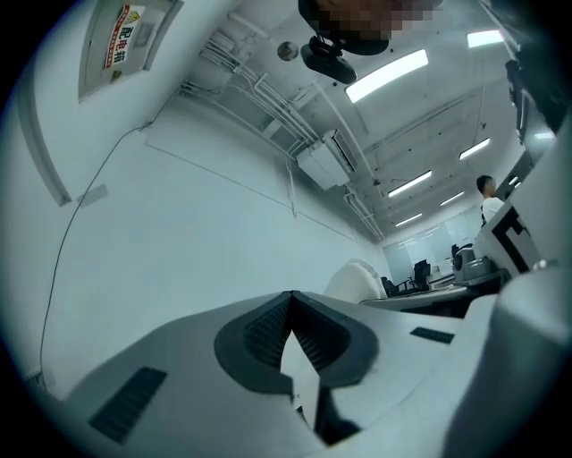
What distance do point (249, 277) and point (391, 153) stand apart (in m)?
3.725

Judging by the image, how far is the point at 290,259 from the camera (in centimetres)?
123.3

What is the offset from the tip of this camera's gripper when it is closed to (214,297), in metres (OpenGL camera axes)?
(-0.420, -0.345, -0.554)

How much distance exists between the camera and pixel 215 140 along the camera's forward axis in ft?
3.565

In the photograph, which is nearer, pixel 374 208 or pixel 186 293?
pixel 186 293

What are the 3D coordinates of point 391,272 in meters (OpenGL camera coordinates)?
(4.530, -1.968, -4.899)

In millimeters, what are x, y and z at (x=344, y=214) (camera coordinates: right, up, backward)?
(1457, 340, -3284)

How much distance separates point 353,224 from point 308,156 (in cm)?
258.6

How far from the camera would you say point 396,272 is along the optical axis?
4.739 meters

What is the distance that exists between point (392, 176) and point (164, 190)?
4605 mm

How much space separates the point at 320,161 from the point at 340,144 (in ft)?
1.180

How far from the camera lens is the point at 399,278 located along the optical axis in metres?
4.572

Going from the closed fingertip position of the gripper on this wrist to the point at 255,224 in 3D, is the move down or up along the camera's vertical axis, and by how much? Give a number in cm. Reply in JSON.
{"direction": "up", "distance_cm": 8.2}

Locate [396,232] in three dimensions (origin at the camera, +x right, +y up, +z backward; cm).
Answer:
(499.9, -21.3, -521.4)

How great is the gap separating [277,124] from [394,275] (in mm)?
6688

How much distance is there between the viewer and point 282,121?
144.5cm

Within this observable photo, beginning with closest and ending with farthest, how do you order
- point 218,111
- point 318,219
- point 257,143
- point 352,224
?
point 218,111 → point 257,143 → point 318,219 → point 352,224

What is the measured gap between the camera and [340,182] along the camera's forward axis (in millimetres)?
2172

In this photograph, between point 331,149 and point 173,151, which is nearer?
point 173,151

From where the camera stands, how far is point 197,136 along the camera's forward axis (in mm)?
941

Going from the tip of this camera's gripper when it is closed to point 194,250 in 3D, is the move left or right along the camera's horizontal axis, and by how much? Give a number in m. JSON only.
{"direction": "left", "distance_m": 0.545}

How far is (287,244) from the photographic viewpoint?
4.222 ft

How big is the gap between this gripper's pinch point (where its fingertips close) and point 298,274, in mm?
1201

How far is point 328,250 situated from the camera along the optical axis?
73.69 inches

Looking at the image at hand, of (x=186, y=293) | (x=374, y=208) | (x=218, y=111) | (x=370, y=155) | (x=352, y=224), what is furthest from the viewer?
(x=374, y=208)

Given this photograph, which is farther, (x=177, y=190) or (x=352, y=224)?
(x=352, y=224)

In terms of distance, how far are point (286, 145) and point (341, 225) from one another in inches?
74.82
